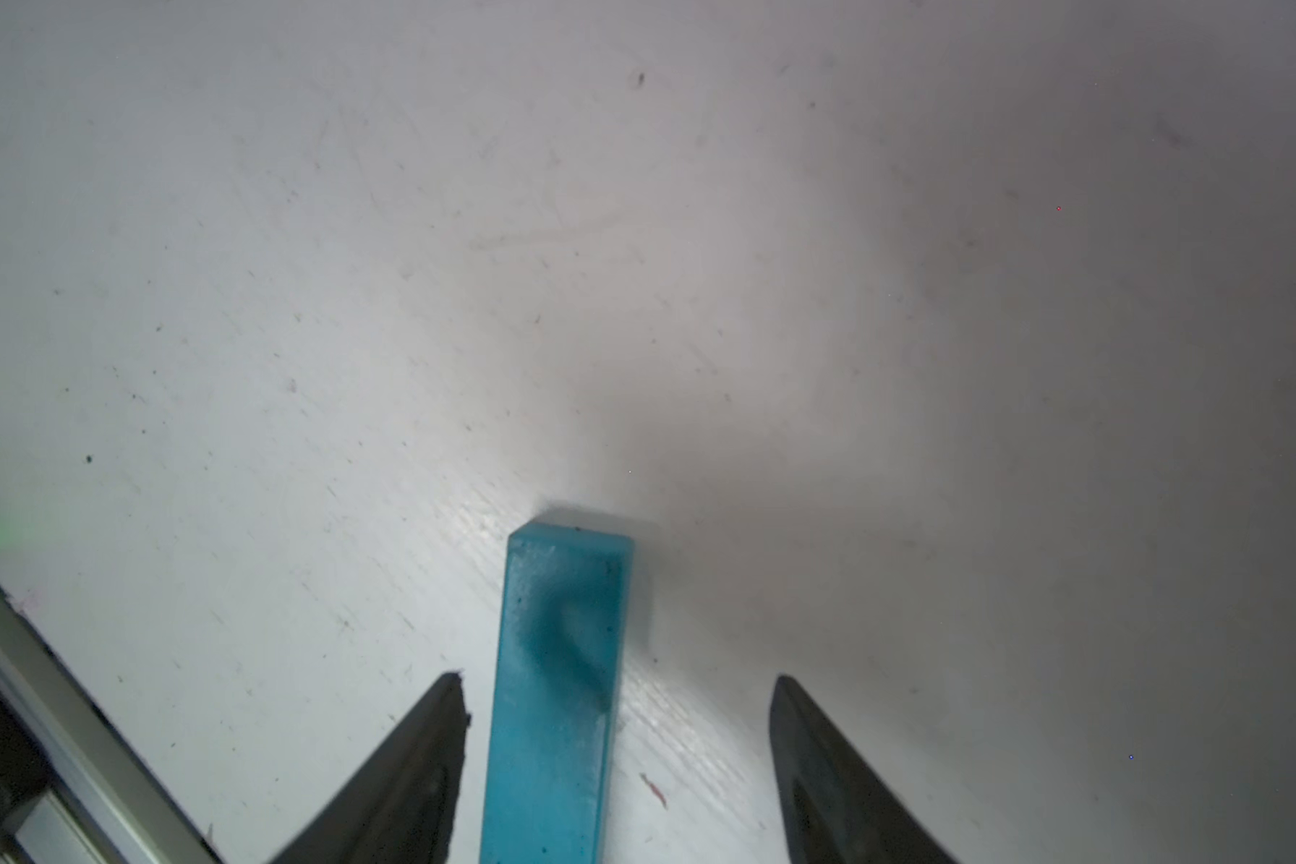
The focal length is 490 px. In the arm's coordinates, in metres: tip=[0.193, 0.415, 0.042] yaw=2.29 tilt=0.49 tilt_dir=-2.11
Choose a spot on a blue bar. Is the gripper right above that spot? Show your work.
Blue bar: pixel (565, 567)
Where the gripper would land: (623, 660)
Error right in the image ≈ -0.013 m
Error up in the image ≈ 0.021 m
Image right, in the arm's axes = (cos(yaw), sin(yaw)) = (cos(2.29), sin(2.29)) = (-0.659, 0.752)
Image up, in the arm's axes = (-sin(yaw), cos(yaw)) = (-0.752, -0.659)
Move = error right · image right + error up · image up = -0.013 · (-0.659, 0.752) + 0.021 · (-0.752, -0.659) = (-0.007, -0.024) m
New position = tip + move = (0.193, 0.415) + (-0.007, -0.024) = (0.186, 0.391) m
Distance to move = √((-0.007)² + (-0.024)²) = 0.025 m
Lined up (within 0.02 m)? 0.025 ≥ 0.02, so no
